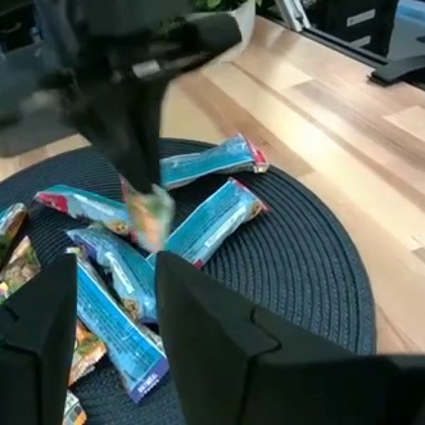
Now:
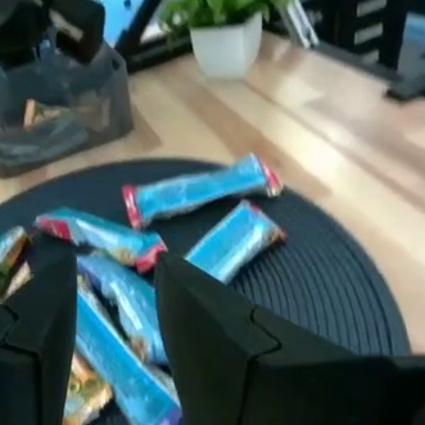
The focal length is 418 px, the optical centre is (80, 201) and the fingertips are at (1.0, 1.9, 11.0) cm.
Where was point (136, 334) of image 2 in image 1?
[128, 297]
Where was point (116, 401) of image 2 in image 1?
[109, 356]
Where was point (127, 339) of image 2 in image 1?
[120, 302]
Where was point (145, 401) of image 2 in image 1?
[136, 356]
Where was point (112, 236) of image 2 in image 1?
[108, 210]
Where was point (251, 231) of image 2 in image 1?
[236, 205]
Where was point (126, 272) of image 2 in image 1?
[120, 242]
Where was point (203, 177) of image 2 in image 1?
[194, 156]
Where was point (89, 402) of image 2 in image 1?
[85, 358]
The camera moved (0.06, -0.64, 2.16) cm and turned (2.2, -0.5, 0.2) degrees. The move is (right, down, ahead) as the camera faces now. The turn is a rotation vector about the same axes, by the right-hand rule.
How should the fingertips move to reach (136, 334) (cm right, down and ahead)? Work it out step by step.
In image 1: (128, 297)
Lens distortion: small
With the camera's turn undone = (128, 297) rotated by (-2.2, 0.5, -0.2) degrees = (133, 314)
Shift in y = 314 − 334 = -20 px
Pixels from centre = 314 − 201 = 113 px
Depth = (focal length × move down − pixels from centre × move ahead) ÷ shift = (418 × (-0.64) − 113 × 2.16) ÷ (-20) = (-267.52 − 244.08) ÷ (-20) = -511.6 ÷ (-20) = 25.6 cm
Right of the camera = (x − centre x) × depth ÷ focal length = (136 − 80) × 25.6 ÷ 418 = 3.4 cm
Down from the camera = (y − centre y) × depth ÷ focal length = (334 − 201) × 25.6 ÷ 418 = 8.1 cm
Offset = (right, down, depth) − fingertips = (3.4, 8.1, 25.6) − (1.0, 1.9, 11.0) = (2.4, 6.2, 14.6) cm
If I closed now, would that point be between the fingertips? no
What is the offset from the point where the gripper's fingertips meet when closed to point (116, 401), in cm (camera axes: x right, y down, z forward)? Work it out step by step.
In image 1: (109, 356)
Lens distortion: small
With the camera's turn undone = (109, 356) rotated by (-2.2, 0.5, -0.2) degrees = (114, 375)
Shift in y = 375 − 401 = -26 px
Pixels from centre = 375 − 201 = 174 px
Depth = (focal length × move down − pixels from centre × move ahead) ÷ shift = (418 × (-0.64) − 174 × 2.16) ÷ (-26) = (-267.52 − 375.84) ÷ (-26) = -643.36 ÷ (-26) = 24.7 cm
Right of the camera = (x − centre x) × depth ÷ focal length = (116 − 80) × 24.7 ÷ 418 = 2.1 cm
Down from the camera = (y − centre y) × depth ÷ focal length = (401 − 201) × 24.7 ÷ 418 = 11.8 cm
Offset = (right, down, depth) − fingertips = (2.1, 11.8, 24.7) − (1.0, 1.9, 11.0) = (1.1, 9.9, 13.7) cm
If I closed now, would that point be between the fingertips? no
